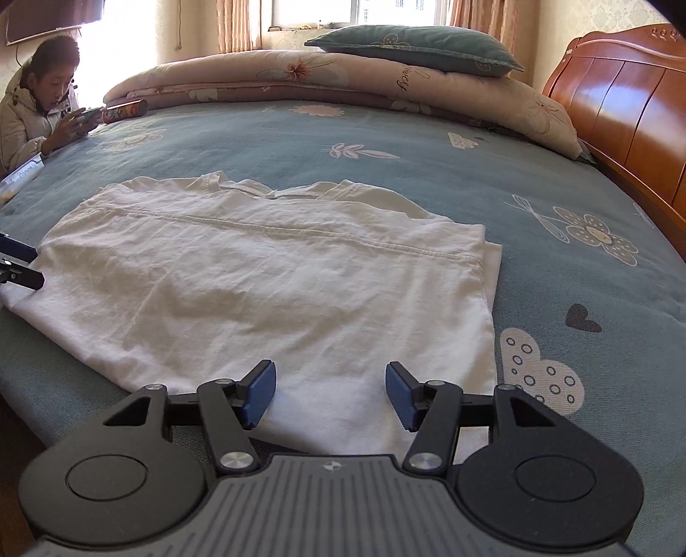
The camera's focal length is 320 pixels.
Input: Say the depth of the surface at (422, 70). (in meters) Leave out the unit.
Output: 0.748
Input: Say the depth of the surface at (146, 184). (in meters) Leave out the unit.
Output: 0.371
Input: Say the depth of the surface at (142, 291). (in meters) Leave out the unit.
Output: 0.215
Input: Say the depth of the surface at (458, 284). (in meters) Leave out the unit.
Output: 0.218
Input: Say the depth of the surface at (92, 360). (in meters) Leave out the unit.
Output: 0.171
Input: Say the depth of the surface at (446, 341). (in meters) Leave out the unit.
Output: 0.188
